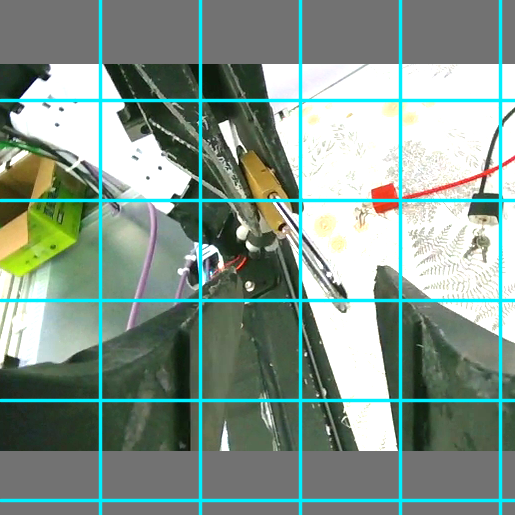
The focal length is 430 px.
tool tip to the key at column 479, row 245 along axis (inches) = 8.1
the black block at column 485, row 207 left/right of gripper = right
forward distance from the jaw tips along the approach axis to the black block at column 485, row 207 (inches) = 9.4
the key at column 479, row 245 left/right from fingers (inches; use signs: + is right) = 7.5
